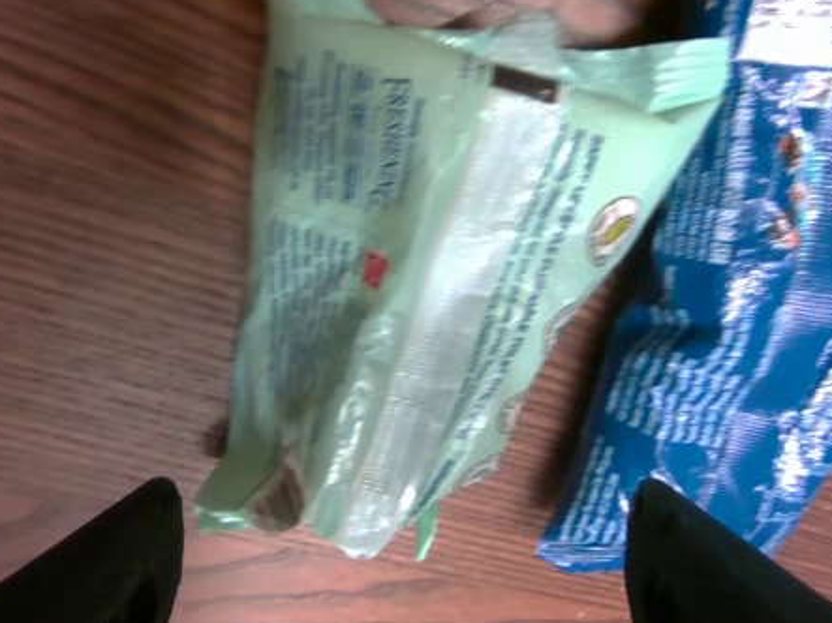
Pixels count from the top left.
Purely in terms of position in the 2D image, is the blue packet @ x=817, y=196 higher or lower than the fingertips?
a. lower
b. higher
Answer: b
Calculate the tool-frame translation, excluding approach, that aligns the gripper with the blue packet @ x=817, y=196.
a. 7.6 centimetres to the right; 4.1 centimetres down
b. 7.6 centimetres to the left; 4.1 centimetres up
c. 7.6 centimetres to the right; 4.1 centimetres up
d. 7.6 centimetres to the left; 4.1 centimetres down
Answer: c
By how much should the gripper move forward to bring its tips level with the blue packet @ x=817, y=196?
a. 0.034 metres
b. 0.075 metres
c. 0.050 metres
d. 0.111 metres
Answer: a
